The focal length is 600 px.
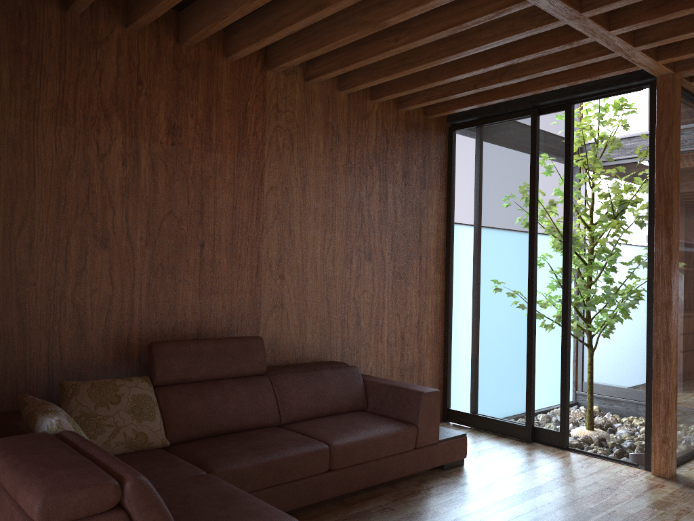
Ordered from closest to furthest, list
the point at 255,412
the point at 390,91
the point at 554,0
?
the point at 554,0
the point at 255,412
the point at 390,91

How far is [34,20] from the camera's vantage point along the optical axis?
270 centimetres

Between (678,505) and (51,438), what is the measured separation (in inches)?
112

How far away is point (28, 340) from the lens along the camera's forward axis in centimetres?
268

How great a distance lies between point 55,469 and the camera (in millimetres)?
1606

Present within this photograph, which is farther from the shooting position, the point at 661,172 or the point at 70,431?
the point at 661,172

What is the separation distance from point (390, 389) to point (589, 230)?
2.41 metres

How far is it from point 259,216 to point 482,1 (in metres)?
1.65

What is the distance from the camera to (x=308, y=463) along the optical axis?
8.98ft

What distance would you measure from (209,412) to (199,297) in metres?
0.66

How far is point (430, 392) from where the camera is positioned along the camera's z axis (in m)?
3.32

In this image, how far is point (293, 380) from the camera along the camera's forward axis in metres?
3.29

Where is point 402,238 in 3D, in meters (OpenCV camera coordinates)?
(0.33, -0.18, 4.32)

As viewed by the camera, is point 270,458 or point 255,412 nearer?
point 270,458

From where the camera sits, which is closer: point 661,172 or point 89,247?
point 89,247

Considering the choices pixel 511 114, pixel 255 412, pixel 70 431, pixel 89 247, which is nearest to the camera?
pixel 70 431

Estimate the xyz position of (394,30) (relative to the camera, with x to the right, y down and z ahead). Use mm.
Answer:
(196, -1230, 3166)

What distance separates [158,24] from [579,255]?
3481mm

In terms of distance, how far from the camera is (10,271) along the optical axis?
2.64 metres

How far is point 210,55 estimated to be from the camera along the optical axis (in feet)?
10.8

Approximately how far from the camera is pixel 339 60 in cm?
349

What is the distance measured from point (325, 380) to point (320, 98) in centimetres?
175

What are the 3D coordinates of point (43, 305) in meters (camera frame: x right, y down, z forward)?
(-1.42, 0.19, 2.72)
